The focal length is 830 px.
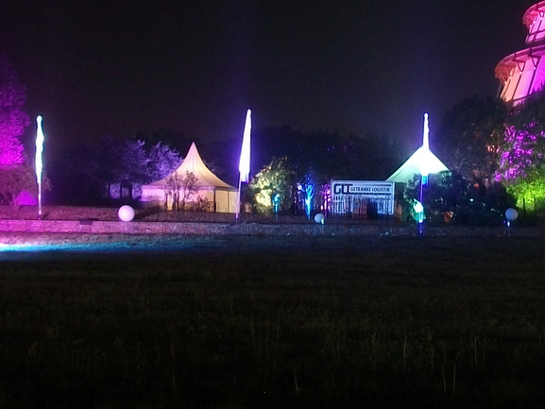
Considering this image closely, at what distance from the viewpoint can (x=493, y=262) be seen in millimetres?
15959

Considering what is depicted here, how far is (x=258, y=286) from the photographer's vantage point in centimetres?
1217

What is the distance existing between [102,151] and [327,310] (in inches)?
1769

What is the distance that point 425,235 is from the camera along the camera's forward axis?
24.6 meters

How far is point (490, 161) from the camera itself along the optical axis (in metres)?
39.9

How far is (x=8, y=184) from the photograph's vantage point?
1627 inches

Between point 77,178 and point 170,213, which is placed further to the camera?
point 77,178

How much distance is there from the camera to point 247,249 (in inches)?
791

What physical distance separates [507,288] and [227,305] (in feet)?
13.3

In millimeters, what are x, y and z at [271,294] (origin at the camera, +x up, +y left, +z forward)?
(-1163, -11, 11206)

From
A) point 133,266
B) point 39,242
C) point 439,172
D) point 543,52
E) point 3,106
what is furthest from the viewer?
point 543,52

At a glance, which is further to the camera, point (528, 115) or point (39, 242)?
point (528, 115)

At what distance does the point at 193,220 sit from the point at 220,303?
19808 mm

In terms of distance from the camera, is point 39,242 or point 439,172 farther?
point 439,172

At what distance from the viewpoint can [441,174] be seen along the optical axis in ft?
110

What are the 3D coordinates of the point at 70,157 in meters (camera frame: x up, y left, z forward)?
(2.93, 11.96, 52.59)

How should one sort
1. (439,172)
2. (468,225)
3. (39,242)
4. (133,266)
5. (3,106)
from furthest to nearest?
(3,106) → (439,172) → (468,225) → (39,242) → (133,266)

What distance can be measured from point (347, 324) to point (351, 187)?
89.1ft

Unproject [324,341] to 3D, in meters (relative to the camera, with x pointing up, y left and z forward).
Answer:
(-1.20, -0.47, 7.51)

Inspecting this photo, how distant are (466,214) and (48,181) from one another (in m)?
28.1

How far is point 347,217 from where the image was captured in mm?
32599

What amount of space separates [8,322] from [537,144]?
101 feet

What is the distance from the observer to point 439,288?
11.6 m
